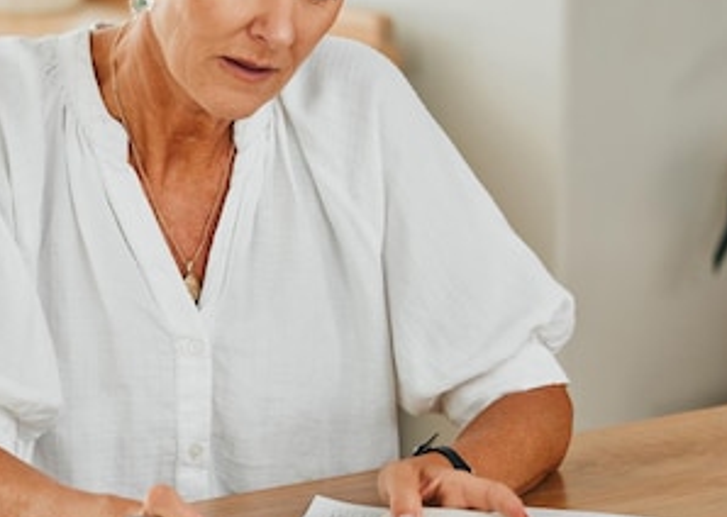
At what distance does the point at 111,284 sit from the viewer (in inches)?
75.6

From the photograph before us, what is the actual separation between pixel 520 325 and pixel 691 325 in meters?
0.98

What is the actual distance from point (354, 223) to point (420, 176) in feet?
0.23

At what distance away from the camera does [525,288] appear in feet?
6.52

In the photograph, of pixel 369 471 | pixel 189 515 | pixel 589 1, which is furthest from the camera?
pixel 589 1

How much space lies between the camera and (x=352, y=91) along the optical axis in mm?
2041

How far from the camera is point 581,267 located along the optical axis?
2780 millimetres

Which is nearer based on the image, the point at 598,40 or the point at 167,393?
the point at 167,393

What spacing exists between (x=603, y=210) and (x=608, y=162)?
58 millimetres

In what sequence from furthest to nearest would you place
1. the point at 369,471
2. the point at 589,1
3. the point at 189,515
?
the point at 589,1 > the point at 369,471 > the point at 189,515

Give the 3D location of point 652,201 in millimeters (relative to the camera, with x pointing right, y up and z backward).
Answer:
(344, 68, -2826)

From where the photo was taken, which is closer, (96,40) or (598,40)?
(96,40)

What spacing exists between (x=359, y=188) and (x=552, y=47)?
75cm

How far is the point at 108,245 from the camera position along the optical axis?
1.92 meters

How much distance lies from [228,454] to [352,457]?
0.11 m

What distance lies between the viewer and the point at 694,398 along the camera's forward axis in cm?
294

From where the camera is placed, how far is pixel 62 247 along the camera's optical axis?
1.92m

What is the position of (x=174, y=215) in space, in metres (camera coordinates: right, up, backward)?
(-0.16, 0.04, -1.98)

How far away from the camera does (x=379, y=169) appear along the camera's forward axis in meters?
2.02

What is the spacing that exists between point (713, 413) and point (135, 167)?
0.54 m

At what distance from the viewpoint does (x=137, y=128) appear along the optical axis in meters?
1.96

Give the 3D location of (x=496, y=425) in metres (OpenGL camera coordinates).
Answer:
(0.10, -0.13, -1.87)

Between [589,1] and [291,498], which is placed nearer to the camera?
[291,498]
